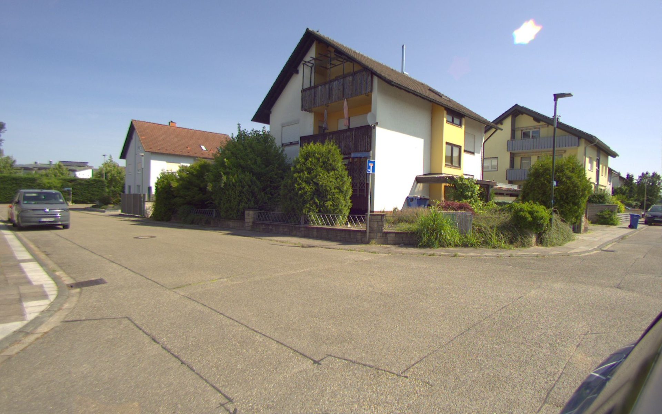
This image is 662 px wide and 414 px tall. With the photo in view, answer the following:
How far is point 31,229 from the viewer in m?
16.1

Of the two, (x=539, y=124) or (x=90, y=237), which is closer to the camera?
(x=90, y=237)

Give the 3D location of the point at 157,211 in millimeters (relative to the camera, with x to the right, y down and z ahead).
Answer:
(-12263, 605, 24788)

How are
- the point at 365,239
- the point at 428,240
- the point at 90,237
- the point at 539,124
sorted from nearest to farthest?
the point at 428,240 < the point at 365,239 < the point at 90,237 < the point at 539,124

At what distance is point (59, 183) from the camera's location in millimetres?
52088

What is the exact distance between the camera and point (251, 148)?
1955 cm

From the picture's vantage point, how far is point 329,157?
49.2ft

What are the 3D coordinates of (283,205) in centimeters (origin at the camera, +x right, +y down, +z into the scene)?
(-192, 12, 1534)

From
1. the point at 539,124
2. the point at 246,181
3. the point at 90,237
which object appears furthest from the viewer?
the point at 539,124

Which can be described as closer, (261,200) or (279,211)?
(279,211)

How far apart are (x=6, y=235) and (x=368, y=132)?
15485mm

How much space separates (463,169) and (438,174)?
11.0ft

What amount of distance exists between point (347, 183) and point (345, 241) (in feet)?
12.2

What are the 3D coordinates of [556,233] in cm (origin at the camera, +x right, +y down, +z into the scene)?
(806, 103, 1199)

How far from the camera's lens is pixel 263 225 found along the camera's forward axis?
53.3ft

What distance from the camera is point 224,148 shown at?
799 inches

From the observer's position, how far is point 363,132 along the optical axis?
17080 mm

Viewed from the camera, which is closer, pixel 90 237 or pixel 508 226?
pixel 508 226

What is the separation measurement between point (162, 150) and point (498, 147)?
3808 centimetres

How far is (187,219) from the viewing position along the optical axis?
71.3ft

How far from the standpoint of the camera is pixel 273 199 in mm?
18823

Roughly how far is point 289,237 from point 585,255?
9.77 m

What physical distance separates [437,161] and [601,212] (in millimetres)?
15577
